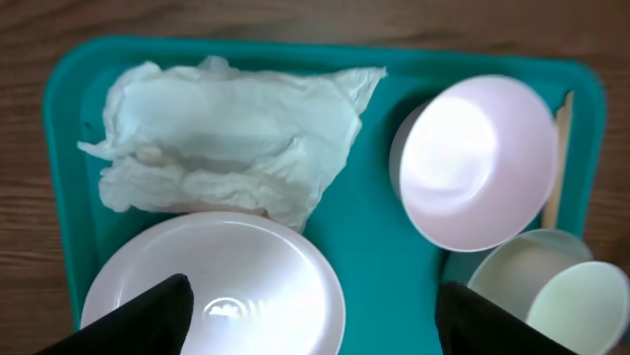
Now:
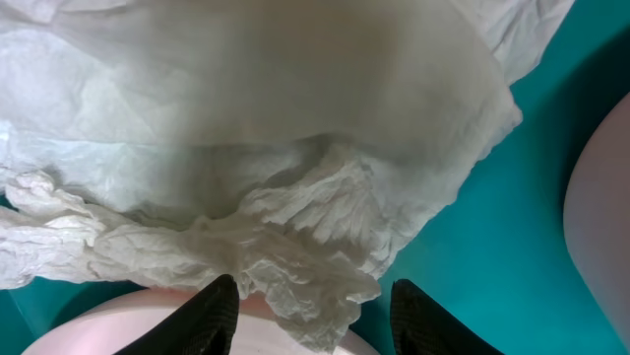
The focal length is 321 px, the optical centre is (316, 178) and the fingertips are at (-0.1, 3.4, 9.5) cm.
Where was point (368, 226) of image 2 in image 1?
[309, 179]
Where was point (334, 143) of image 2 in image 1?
[293, 138]
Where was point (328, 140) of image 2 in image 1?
[290, 137]
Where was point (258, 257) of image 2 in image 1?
[261, 186]
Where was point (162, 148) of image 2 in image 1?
[216, 136]
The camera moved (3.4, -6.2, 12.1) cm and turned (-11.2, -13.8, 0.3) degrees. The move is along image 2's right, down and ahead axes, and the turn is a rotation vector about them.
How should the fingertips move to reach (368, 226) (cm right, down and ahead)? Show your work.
In image 1: (309, 179)
Lens distortion: small
With the camera's turn undone = (309, 179) rotated by (11.2, 13.8, -0.3) degrees = (388, 114)
Parallax in y = 114 − 226 = -112 px
Pixels from centre = 114 − 178 = -64 px
Depth = (focal length × move down − pixels from centre × move ahead) / parallax = (321 × (-6.2) − (-64) × 12.1) / (-112) = (-1990.2 − (-774.4)) / (-112) = -1215.8 / (-112) = 10.9 cm
Right of the camera = (x − centre x) × depth / focal length = (368 − 316) × 10.9 / 321 = 1.8 cm
Down from the camera = (y − centre y) × depth / focal length = (226 − 178) × 10.9 / 321 = 1.6 cm
From the fingertips = (right, down, depth) − fingertips = (1.8, 1.6, 10.9) − (-0.1, 3.4, 9.5) = (1.9, -1.8, 1.4) cm
Between the fingers? no
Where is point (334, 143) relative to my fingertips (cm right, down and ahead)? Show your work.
In image 1: (293, 138)
Lens distortion: small
With the camera's turn undone = (293, 138) rotated by (11.2, 13.8, -0.3) degrees = (371, 71)
Parallax in y = 71 − 143 = -72 px
Pixels from centre = 71 − 178 = -107 px
Depth = (focal length × move down − pixels from centre × move ahead) / parallax = (321 × (-6.2) − (-107) × 12.1) / (-72) = (-1990.2 − (-1294.7)) / (-72) = -695.5 / (-72) = 9.7 cm
Right of the camera = (x − centre x) × depth / focal length = (334 − 316) × 9.7 / 321 = 0.5 cm
Down from the camera = (y − centre y) × depth / focal length = (143 − 178) × 9.7 / 321 = -1.1 cm
From the fingertips = (right, down, depth) − fingertips = (0.5, -1.1, 9.7) − (-0.1, 3.4, 9.5) = (0.6, -4.5, 0.2) cm
Between the fingers? no
